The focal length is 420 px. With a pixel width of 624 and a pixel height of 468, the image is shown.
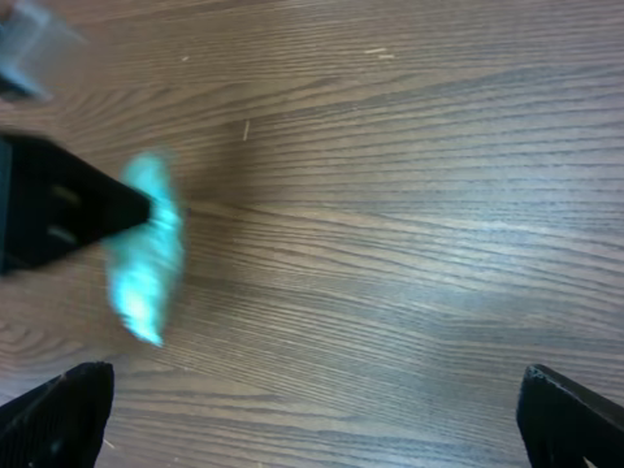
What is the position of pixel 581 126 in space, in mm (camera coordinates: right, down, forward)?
(195, -78, 302)

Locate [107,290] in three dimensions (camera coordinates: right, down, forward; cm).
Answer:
(-22.0, 6.1, 45.1)

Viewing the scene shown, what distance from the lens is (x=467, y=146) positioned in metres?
0.33

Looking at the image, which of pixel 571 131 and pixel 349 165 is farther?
pixel 349 165

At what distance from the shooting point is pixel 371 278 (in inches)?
13.63

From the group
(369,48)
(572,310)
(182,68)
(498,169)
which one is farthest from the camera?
(182,68)

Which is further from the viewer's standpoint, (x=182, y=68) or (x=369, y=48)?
(x=182, y=68)

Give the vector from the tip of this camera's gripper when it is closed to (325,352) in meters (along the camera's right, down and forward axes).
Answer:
(0.012, 0.065, 0.258)

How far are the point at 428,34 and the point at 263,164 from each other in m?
0.18

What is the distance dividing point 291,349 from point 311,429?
6.7cm

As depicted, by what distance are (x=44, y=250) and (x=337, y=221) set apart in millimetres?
221

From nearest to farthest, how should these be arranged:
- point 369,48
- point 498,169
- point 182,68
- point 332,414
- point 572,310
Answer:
point 572,310, point 498,169, point 332,414, point 369,48, point 182,68

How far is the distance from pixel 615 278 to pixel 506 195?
0.09 m

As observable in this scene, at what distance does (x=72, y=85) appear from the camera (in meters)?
0.51

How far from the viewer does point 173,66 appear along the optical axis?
45.3cm

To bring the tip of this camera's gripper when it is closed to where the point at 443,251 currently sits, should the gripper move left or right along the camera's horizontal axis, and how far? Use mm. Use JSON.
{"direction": "right", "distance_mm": 103}

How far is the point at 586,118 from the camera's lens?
30.2 cm

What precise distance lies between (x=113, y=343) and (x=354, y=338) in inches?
10.27

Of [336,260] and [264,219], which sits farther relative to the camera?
[264,219]

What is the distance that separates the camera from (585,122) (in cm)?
30.2

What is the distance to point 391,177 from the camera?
1.149 feet

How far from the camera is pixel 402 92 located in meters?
0.35

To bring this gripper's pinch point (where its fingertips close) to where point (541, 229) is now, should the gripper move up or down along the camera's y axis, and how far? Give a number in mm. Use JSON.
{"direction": "up", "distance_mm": 38}

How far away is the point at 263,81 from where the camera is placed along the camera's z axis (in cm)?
40.8

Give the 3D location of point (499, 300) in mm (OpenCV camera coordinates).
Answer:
(138, 49, 309)

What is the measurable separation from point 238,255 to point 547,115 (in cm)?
28.0

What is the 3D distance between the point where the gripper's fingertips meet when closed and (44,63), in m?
0.21
